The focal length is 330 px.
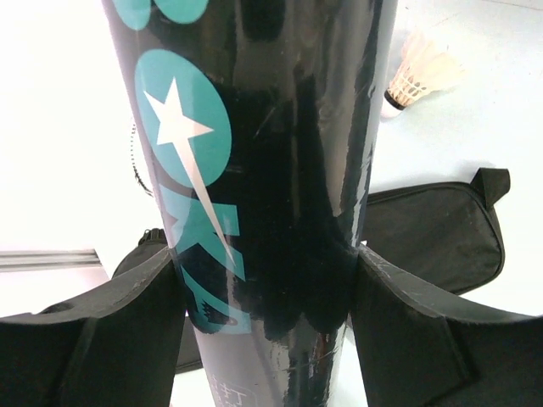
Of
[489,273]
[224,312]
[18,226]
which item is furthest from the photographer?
[18,226]

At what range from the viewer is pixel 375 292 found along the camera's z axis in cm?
8.6

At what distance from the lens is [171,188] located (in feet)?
0.257

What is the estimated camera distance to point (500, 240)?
0.864 feet

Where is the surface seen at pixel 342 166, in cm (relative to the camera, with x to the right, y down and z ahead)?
(1.5, -0.9, 7.5)

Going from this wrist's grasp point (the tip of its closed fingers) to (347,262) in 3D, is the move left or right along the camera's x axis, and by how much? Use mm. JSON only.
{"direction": "right", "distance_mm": 23}

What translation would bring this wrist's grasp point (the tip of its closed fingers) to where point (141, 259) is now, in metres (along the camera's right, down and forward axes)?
(-0.239, 0.080, 0.449)

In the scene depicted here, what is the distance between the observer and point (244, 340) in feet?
0.337

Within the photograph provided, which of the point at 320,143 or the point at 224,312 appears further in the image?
the point at 224,312

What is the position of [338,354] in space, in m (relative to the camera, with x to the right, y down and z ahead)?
(0.018, 0.041, 0.090)

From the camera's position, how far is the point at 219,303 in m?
0.096

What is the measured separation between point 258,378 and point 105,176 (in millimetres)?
728

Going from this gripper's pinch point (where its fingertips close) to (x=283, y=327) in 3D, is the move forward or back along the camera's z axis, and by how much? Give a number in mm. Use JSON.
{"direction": "back", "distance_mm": 51}

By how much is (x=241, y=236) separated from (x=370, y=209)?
0.281m

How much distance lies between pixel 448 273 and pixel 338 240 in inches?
9.64

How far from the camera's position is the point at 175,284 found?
0.092 m

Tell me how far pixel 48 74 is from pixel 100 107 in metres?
0.099

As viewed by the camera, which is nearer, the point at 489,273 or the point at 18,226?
the point at 489,273

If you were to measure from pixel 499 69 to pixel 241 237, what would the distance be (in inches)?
12.60

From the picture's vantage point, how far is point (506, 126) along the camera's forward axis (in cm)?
28.1

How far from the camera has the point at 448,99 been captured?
1.025 feet

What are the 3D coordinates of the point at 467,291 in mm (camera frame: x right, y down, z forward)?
(165, 73, 281)

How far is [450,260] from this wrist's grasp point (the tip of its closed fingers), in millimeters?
208

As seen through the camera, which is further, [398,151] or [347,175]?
[398,151]

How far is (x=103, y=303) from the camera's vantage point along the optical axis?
0.074 m

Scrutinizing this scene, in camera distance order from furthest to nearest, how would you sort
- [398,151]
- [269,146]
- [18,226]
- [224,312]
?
[18,226]
[398,151]
[224,312]
[269,146]

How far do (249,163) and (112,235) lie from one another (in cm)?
75.3
